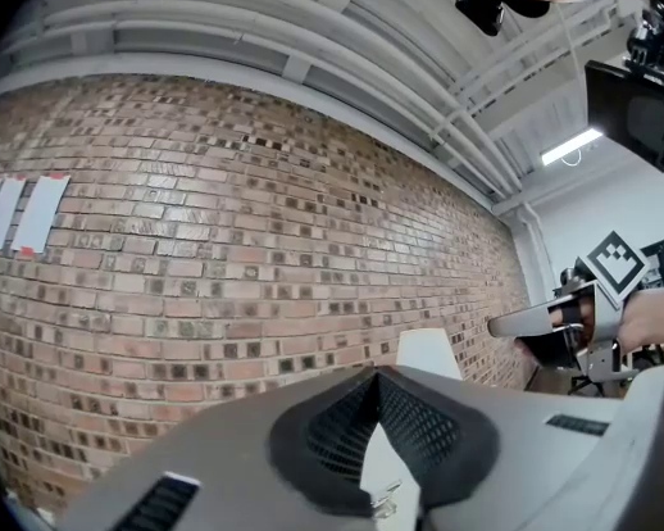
### If I'm looking through this camera, how far away is pixel (392, 240)?
1) 0.449 meters 2) 0.938 meters 3) 0.649 meters
2) 0.938 meters

### Would pixel (486, 149) be farther from the viewpoint than pixel (239, 173)?
1) No 2) Yes
2) Yes

### For this image, determine the depth of pixel (286, 381).
1) 1.020 meters 2) 0.310 meters 3) 0.562 meters
3) 0.562 meters

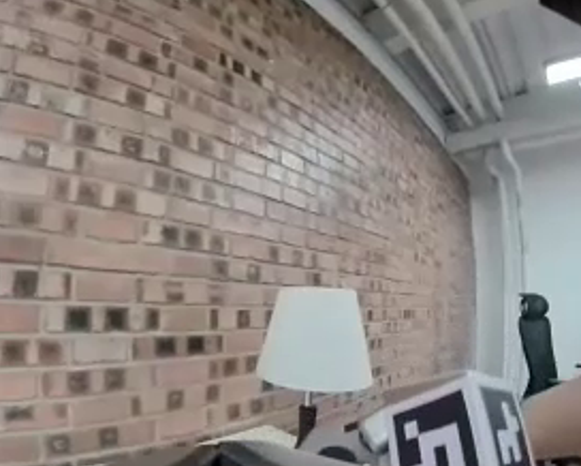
### If I'm looking through this camera, how far away is the lamp at (315, 343)?
1) 0.272 meters 2) 0.525 meters
2) 0.525 meters

### Would pixel (116, 24) be farther from the viewpoint than pixel (347, 420)?
1) No 2) Yes
1) No

### For this image, determine the depth of pixel (458, 385).
1) 0.085 meters 2) 0.167 meters 3) 0.327 meters
2) 0.167 meters

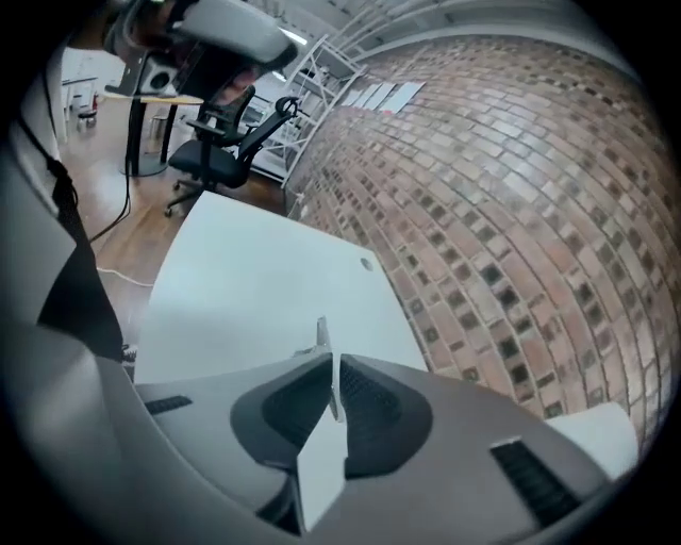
### If I'm looking through this camera, how far away is pixel (247, 143)?
1) 1.723 meters 2) 3.415 meters 3) 6.767 meters 4) 0.869 meters
4) 0.869 meters

### Would pixel (465, 266) be farther from the viewpoint than pixel (439, 166)?
1) No 2) Yes
1) No

### For this image, determine the depth of pixel (359, 228).
1) 0.753 meters 2) 1.451 meters
1) 0.753 meters

